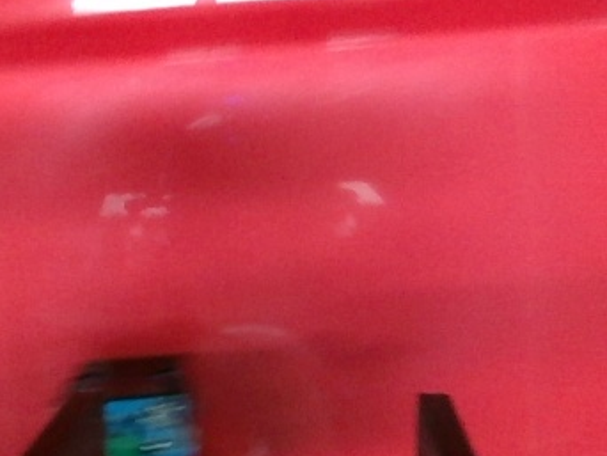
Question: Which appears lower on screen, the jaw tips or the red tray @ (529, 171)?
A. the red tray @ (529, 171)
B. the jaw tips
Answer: B

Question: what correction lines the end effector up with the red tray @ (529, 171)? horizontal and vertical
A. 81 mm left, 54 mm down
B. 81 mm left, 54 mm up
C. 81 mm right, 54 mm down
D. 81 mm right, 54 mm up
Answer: D

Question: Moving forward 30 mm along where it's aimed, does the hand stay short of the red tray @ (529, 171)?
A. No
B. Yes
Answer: B

